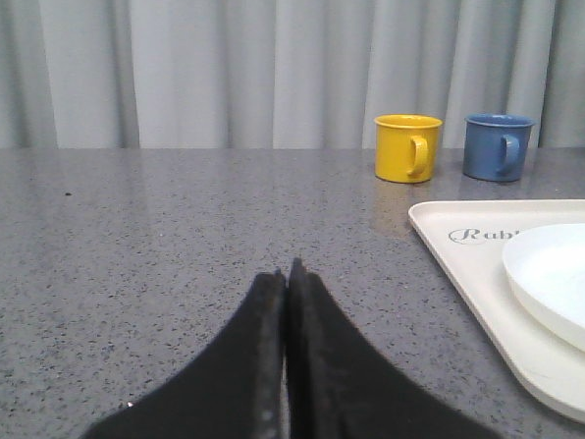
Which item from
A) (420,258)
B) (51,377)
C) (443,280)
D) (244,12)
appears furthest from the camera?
(244,12)

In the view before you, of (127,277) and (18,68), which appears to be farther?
(18,68)

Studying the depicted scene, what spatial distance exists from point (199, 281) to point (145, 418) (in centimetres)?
28.4

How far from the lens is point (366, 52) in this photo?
0.694 meters

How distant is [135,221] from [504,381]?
1.084 ft

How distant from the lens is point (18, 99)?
700 millimetres

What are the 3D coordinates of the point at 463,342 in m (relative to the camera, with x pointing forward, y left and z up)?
(0.277, -0.096, -0.069)

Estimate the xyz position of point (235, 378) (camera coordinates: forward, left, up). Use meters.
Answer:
(0.072, 0.008, -0.023)

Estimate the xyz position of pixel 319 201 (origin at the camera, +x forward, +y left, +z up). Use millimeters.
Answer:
(499, -28, 18)

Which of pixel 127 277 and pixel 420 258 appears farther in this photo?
pixel 420 258

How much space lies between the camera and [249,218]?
45.3 centimetres

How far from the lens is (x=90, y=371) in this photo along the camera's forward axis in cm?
25.2

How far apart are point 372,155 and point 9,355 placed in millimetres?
532

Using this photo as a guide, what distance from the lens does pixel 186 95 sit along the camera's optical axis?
69.1cm

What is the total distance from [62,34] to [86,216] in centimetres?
33.7

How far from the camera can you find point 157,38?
25.96 inches

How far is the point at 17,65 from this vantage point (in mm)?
685

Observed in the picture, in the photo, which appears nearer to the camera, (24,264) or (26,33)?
(24,264)

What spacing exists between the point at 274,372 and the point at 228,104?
2.194 feet

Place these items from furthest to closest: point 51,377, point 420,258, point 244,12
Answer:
1. point 244,12
2. point 420,258
3. point 51,377

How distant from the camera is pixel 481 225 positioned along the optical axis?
435 mm

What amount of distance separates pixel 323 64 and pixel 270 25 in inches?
3.65

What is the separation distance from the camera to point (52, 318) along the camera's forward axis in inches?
11.70
